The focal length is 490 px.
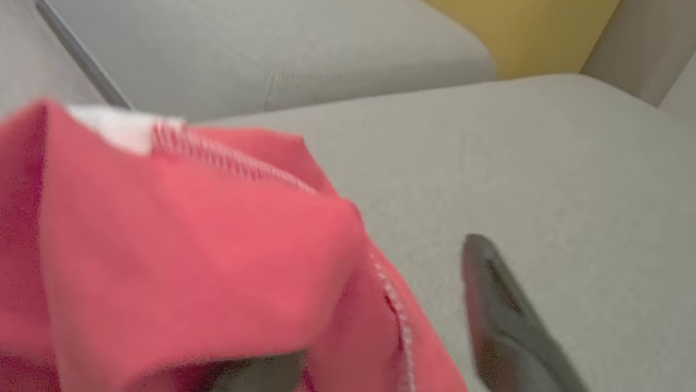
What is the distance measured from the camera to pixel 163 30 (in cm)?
75.3

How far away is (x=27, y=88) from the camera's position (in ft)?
3.54

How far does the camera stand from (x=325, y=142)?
1.478 feet

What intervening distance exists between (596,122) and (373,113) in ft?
1.06

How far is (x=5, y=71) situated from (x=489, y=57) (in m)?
1.04

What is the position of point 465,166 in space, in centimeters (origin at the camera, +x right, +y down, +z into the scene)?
(11.3, -2.7, 46.6)

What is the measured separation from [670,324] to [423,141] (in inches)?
10.30

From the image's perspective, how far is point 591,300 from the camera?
0.35 m

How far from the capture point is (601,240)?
0.42 metres

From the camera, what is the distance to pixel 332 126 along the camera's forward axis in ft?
1.57

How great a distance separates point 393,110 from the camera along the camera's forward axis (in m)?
0.53

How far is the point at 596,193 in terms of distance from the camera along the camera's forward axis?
1.570ft

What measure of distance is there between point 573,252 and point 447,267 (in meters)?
0.13

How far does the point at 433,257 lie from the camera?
0.35 m

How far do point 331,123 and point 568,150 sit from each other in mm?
277

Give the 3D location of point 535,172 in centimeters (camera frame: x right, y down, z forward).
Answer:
(19.1, -2.3, 48.6)

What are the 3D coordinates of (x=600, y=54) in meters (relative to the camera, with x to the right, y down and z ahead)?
(0.570, -0.318, 1.053)
